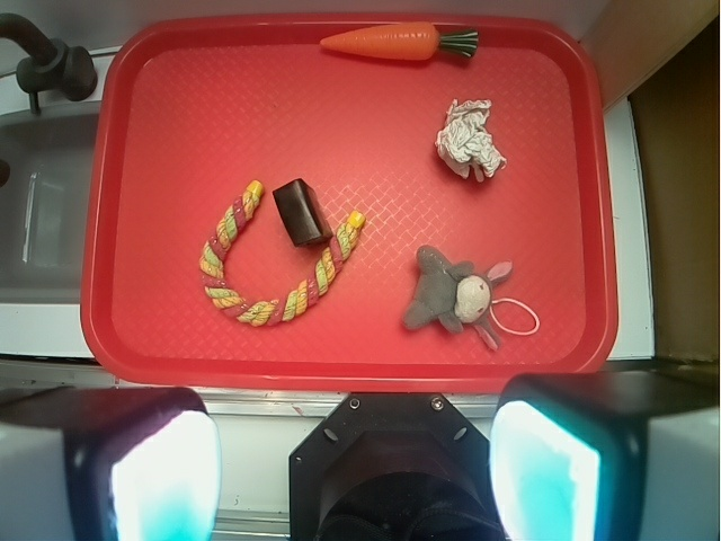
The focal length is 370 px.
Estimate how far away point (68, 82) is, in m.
0.288
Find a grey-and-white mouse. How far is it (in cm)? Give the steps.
Pixel: (456, 296)
Endpoints: (451, 331), (465, 261)
Size in the image = √((465 − 451)² + (331 − 261)²) = 71 px
Physical size ≈ 4.9 cm
Distance from the camera = focal length × physical size ÷ size in the image = 370 × 4.9 ÷ 71 = 25.5 cm
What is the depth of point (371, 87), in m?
0.298
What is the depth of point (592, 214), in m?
0.279
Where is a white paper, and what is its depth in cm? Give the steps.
Pixel: (468, 140)
Endpoints: (437, 148), (491, 134)
Size in the image = √((491 − 437)² + (148 − 134)²) = 56 px
Physical size ≈ 3.9 cm
Distance from the camera = focal length × physical size ÷ size in the image = 370 × 3.9 ÷ 56 = 25.8 cm
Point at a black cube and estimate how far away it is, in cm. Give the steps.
Pixel: (300, 210)
Endpoints: (287, 182), (314, 244)
Size in the image = √((314 − 287)² + (244 − 182)²) = 68 px
Physical size ≈ 4.5 cm
Distance from the camera = focal length × physical size ÷ size in the image = 370 × 4.5 ÷ 68 = 24.5 cm
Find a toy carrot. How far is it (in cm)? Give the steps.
Pixel: (395, 42)
Endpoints: (321, 41), (477, 41)
Size in the image = 477 − 321 = 156 px
Physical size ≈ 12.5 cm
Distance from the camera = focal length × physical size ÷ size in the image = 370 × 12.5 ÷ 156 = 29.6 cm
